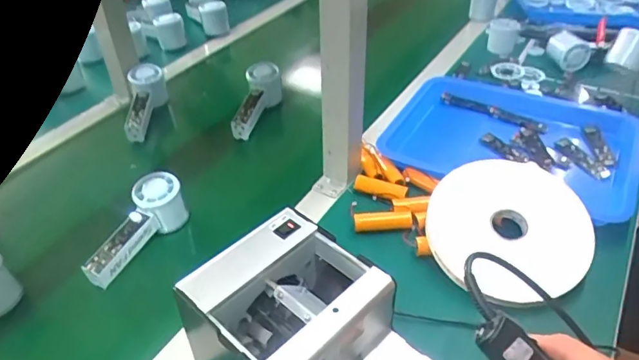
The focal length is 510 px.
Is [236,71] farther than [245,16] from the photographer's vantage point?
No

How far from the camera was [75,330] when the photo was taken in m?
0.660

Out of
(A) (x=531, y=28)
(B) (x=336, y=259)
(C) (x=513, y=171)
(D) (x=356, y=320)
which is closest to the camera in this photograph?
(D) (x=356, y=320)

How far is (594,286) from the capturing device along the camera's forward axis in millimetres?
600

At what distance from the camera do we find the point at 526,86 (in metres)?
0.888

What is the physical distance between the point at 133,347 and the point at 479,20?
102.5cm

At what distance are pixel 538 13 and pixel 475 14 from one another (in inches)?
6.38

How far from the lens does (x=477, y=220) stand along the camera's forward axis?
0.586 metres

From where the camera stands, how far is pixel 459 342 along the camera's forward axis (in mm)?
520

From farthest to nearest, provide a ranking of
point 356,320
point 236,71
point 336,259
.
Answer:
point 236,71
point 336,259
point 356,320

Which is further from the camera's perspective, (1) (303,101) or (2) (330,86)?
(1) (303,101)

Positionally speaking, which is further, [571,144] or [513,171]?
[571,144]

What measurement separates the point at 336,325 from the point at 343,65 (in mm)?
324

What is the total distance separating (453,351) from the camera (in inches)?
20.27

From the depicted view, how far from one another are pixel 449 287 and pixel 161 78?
22.87 inches

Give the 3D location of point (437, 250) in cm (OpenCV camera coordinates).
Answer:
(13.4, 7.9, 57.7)

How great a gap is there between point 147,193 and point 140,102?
267 mm

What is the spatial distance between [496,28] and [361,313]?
80.7 centimetres

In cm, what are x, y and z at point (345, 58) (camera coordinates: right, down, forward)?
(3.0, -13.8, 57.8)

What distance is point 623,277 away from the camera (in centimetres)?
60.3

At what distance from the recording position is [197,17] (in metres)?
1.131

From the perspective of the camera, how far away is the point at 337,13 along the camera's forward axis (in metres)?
0.554

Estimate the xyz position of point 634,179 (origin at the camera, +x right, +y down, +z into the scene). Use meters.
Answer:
(0.413, 0.000, 0.666)
